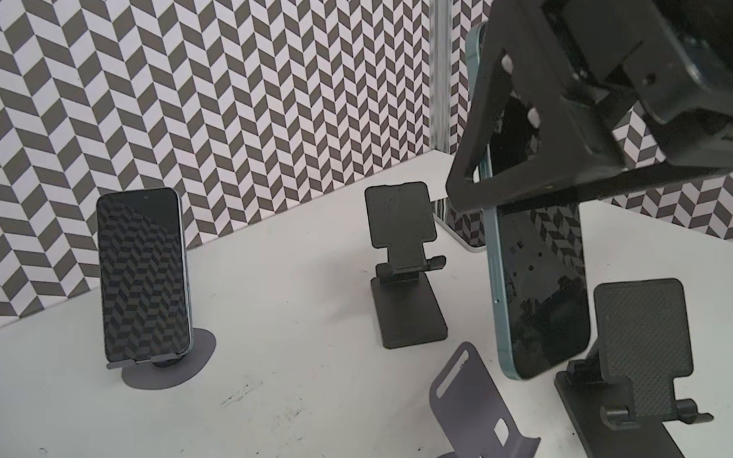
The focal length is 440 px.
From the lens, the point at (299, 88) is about 72.1 cm away.
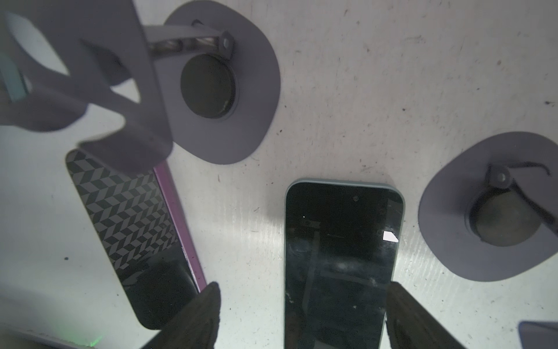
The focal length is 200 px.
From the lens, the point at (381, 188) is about 11.9 cm away.
